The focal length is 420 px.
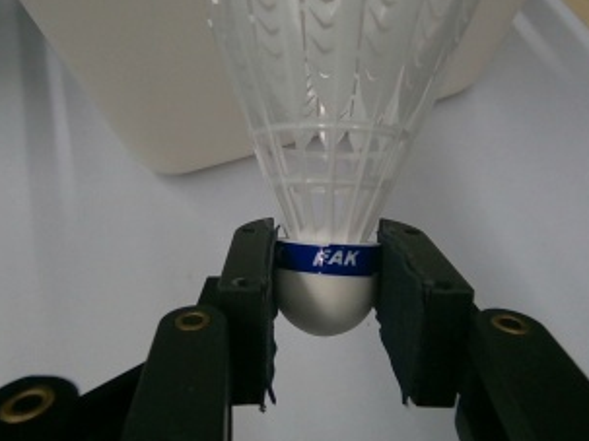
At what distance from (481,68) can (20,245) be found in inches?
12.09

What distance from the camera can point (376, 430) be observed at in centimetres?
20.8

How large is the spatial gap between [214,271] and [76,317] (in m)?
0.081

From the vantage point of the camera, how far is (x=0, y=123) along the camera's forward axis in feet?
0.959

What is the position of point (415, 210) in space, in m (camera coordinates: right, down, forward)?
(0.073, -0.006, 0.260)

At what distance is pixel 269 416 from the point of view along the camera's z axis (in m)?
0.211

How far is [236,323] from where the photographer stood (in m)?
0.070

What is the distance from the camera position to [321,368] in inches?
8.71

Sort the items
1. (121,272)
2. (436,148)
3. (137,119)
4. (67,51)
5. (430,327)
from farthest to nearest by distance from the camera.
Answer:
(436,148) → (121,272) → (137,119) → (67,51) → (430,327)

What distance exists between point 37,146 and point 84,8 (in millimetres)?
173

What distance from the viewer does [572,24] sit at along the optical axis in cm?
32.6

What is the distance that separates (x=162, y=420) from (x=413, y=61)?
0.063 meters

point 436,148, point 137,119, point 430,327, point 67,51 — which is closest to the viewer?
point 430,327

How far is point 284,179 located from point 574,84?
1.024 ft

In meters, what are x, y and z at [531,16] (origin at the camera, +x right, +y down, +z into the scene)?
(0.183, -0.158, 0.330)

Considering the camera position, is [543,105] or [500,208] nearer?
[500,208]

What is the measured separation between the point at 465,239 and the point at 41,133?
0.949ft

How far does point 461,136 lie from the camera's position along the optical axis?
0.929ft

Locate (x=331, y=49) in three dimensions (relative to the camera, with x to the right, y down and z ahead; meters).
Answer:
(0.006, -0.026, 0.065)

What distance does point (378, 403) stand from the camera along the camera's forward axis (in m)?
0.214

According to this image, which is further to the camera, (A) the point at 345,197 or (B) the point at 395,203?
(B) the point at 395,203

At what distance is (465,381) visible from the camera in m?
0.070

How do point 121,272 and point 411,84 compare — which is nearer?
point 411,84
